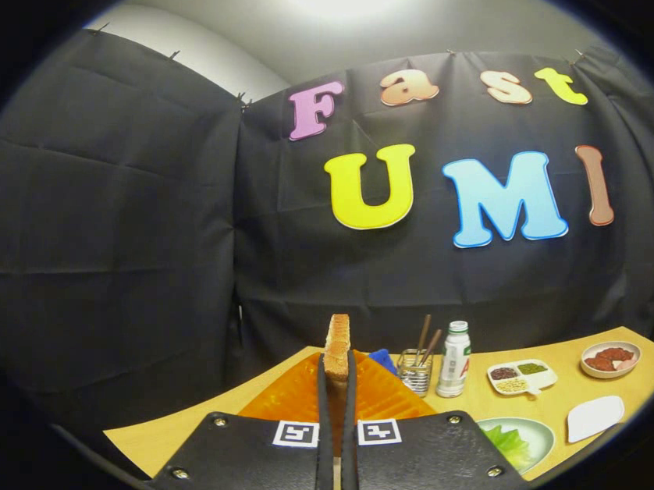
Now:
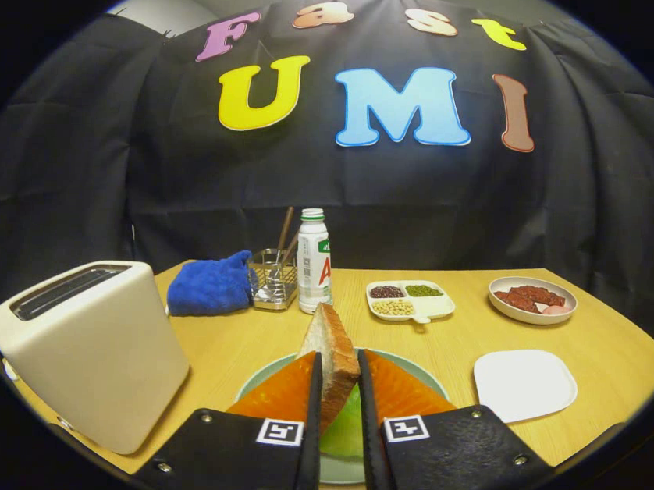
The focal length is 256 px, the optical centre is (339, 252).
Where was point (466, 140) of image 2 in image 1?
[564, 229]
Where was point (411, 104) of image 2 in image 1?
[516, 199]
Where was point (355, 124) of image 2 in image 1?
[470, 224]
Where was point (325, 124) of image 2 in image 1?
[438, 222]
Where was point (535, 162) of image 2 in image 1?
[615, 230]
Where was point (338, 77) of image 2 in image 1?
[445, 170]
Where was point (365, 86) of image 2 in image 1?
[473, 181]
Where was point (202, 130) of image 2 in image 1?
[315, 223]
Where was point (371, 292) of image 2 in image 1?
[492, 375]
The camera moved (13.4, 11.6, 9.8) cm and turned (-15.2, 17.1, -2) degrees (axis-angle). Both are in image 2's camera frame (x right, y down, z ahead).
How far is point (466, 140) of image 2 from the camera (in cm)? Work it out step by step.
Same point in image 1: (564, 229)
Lens distortion: too large to triangulate
Depth by eye ≈ 55.9 cm
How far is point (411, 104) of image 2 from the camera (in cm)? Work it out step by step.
Same point in image 1: (516, 199)
Lens distortion: too large to triangulate
Depth by eye ≈ 55.4 cm
